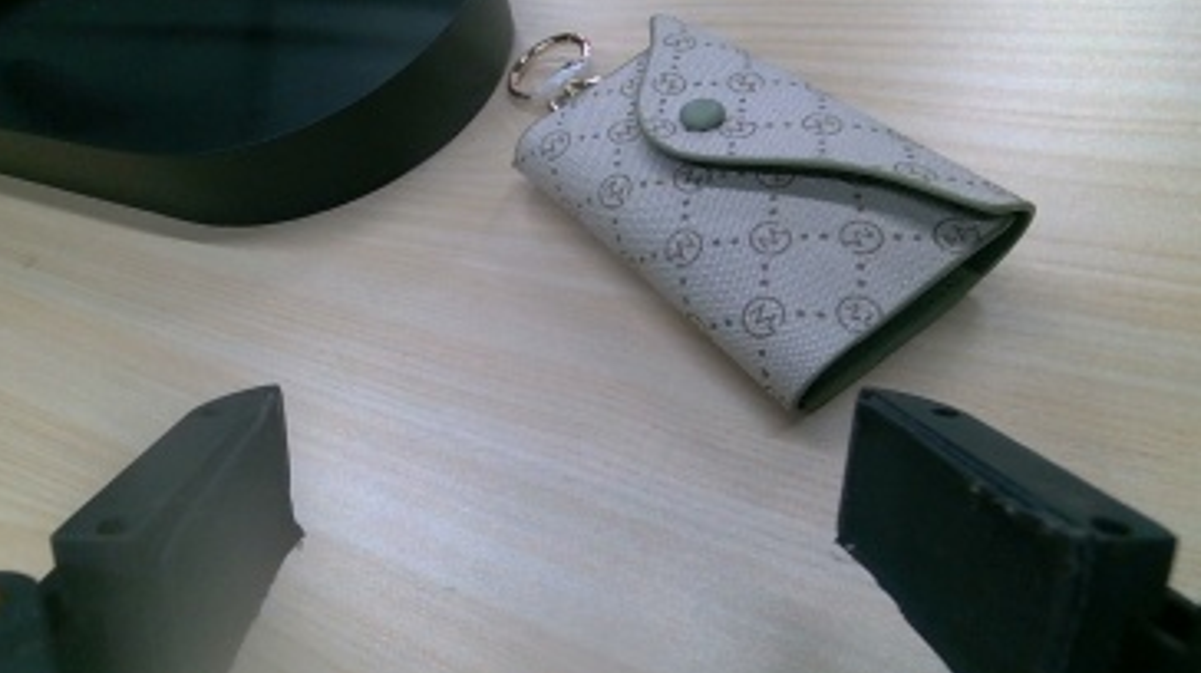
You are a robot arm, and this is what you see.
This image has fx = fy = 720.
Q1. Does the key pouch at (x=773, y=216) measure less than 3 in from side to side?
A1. Yes.

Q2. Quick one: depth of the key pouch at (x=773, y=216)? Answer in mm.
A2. 154 mm.

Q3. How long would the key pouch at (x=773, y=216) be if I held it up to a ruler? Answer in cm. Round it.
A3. 10 cm.

